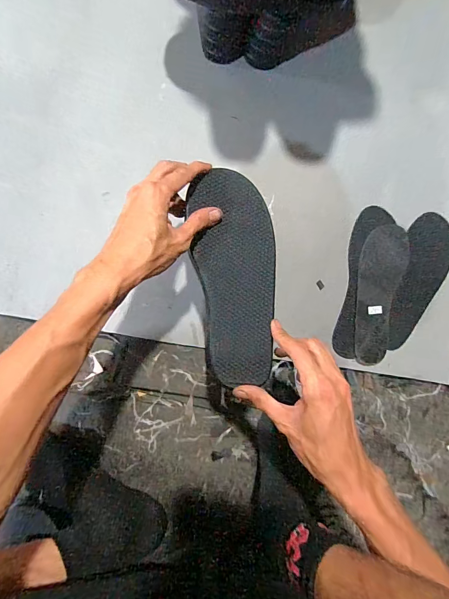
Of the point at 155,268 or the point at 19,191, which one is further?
the point at 19,191

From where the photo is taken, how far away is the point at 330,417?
12.92 inches

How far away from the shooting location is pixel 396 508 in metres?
0.33

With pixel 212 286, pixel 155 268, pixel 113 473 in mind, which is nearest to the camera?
pixel 155 268

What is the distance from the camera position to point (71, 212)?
20.63 inches

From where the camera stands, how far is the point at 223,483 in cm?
53.0

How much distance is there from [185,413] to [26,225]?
1.254 feet

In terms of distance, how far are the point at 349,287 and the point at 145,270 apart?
1.151 feet

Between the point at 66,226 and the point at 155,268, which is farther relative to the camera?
the point at 66,226

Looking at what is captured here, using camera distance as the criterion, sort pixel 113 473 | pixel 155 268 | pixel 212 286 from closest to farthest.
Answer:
pixel 155 268 → pixel 212 286 → pixel 113 473

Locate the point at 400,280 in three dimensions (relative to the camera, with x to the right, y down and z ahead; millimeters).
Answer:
(288, -32, 544)

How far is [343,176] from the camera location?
54.1cm

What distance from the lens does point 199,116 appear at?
53.7 centimetres

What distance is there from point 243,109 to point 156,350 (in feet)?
1.34

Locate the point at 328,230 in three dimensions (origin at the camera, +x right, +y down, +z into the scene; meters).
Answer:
(0.166, -0.111, 0.532)

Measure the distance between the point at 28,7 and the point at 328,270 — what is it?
0.67 meters

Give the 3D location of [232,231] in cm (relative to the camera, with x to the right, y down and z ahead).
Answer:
(1.0, -8.2, 39.8)

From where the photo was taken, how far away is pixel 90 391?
52.8 cm

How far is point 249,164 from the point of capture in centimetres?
53.6

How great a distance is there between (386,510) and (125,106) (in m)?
0.64

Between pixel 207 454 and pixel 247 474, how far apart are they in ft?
0.23

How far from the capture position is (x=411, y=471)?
542 mm

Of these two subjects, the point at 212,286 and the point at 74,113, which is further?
the point at 74,113
